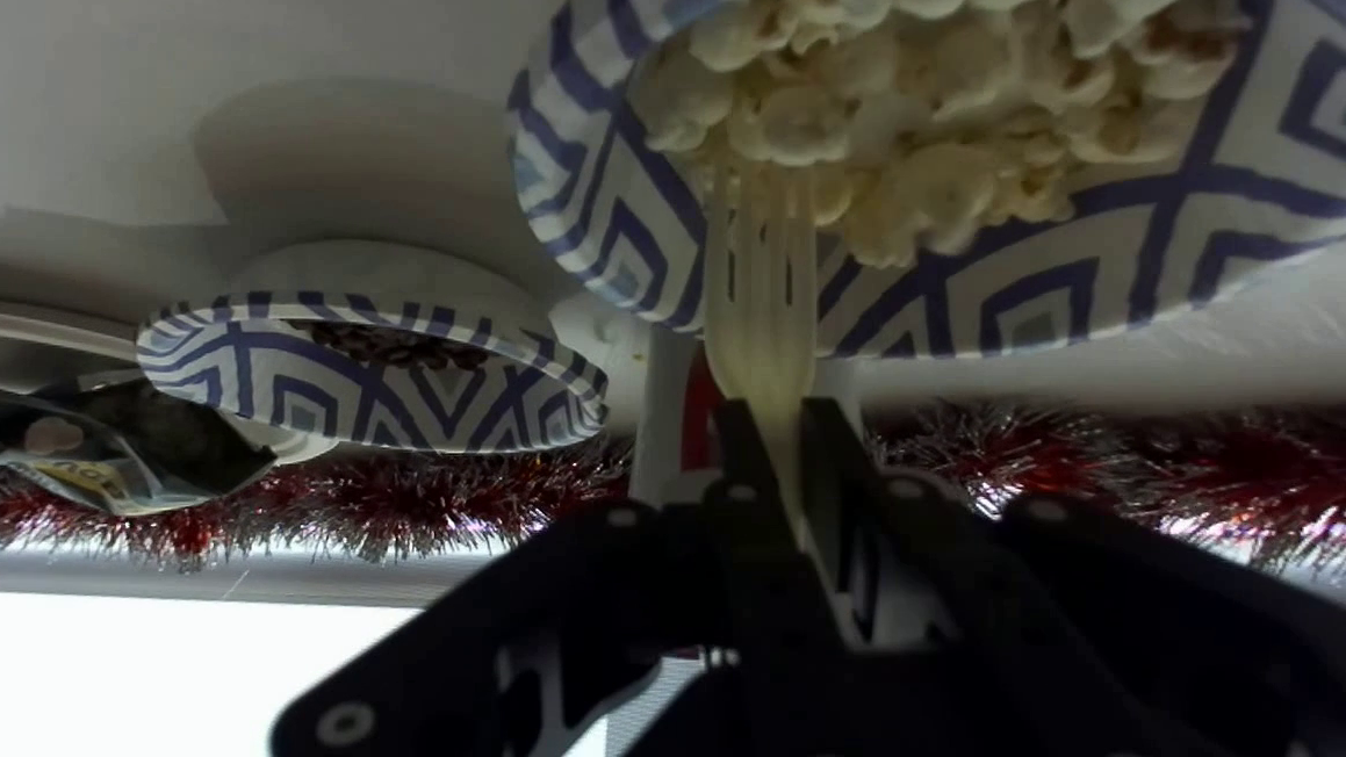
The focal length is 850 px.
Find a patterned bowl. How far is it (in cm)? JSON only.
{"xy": [227, 358], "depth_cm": 29.4}
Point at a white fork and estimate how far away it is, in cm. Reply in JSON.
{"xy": [757, 314], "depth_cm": 17.2}
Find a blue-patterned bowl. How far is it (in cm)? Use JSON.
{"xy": [1171, 238], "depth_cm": 17.0}
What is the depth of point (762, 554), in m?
0.102
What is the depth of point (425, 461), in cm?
48.1
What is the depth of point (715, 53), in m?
0.144
